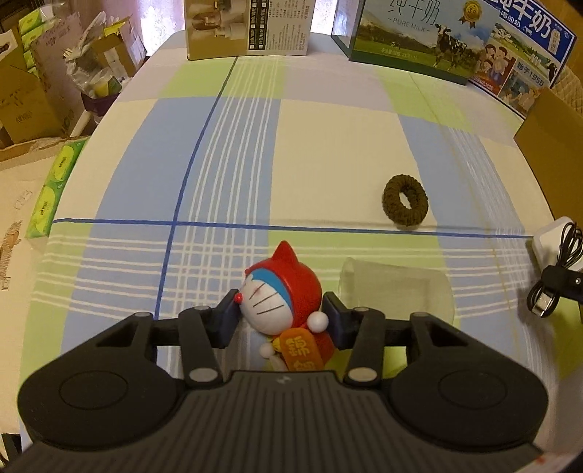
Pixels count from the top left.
(1) how far is it the spot at [355, 77] to the spot at [83, 295]
I need it in m. Round it.
Solution: 0.41
(2) Okay, how far behind the spot at [83, 295] does the spot at [435, 22] sit in m? Round it.
Solution: 0.13
(3) Which is closer to the camera if you compare the spot at [71, 230] and the spot at [238, 87]?
Solution: spot at [71, 230]
